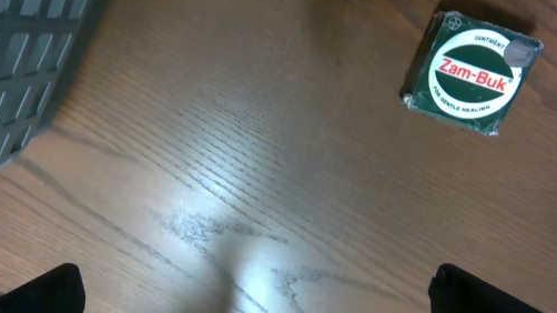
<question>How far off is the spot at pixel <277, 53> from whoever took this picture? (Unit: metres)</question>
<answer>0.267 m</answer>
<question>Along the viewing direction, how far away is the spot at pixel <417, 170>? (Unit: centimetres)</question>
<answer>28.2 cm</answer>
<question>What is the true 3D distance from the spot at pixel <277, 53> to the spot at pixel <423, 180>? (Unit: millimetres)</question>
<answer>147 mm</answer>
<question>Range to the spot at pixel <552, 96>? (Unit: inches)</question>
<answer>10.3 in</answer>
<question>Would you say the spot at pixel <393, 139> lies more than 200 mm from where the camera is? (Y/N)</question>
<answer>Y</answer>
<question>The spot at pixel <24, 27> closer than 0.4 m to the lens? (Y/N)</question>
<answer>Y</answer>
